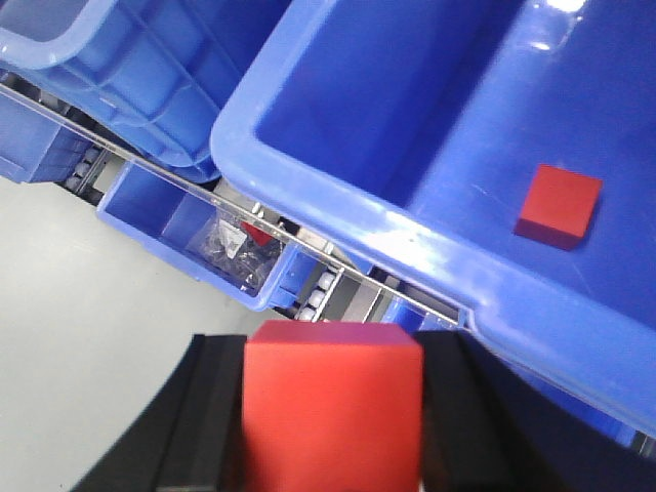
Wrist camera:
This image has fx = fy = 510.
Depth-wise, how much farther is the spot at (33, 308) than the spot at (205, 372)?
Answer:
Around 4.1 ft.
Find which of the spot at (650, 258) and the spot at (59, 338) lies farther from the camera.
Answer:
The spot at (59, 338).
i need the depth for the spot at (351, 191)
Answer:
Around 0.6 ft.
Can you measure the spot at (16, 320) to the spot at (33, 308)?
Answer:
Around 0.3 ft.
